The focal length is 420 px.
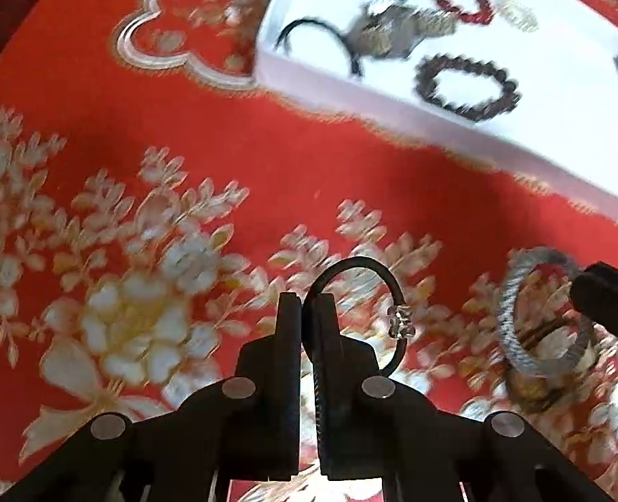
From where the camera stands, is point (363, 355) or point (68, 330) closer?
point (363, 355)

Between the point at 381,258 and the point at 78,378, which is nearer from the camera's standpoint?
the point at 78,378

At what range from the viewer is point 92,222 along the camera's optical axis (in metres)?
0.18

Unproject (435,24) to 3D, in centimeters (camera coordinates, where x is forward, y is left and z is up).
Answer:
(23.8, -8.5, 14.8)

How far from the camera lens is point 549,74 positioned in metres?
0.28

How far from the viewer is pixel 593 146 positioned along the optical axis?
0.27 m

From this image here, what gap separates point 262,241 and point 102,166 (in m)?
0.09

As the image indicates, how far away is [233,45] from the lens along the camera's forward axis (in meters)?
0.23

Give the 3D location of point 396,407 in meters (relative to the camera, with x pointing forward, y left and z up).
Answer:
(0.072, -0.016, -0.029)

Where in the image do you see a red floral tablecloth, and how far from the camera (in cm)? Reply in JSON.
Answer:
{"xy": [171, 144], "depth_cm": 20.2}

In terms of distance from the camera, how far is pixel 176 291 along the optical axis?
0.18m

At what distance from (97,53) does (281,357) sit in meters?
0.22

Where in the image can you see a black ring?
(355, 287)

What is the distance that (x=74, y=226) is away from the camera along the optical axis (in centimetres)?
18.1

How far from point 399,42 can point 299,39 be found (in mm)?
62

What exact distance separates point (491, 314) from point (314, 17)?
0.21 meters

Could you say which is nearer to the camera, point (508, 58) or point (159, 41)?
point (159, 41)

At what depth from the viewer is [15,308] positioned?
16.4 cm

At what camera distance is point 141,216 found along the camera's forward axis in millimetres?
189
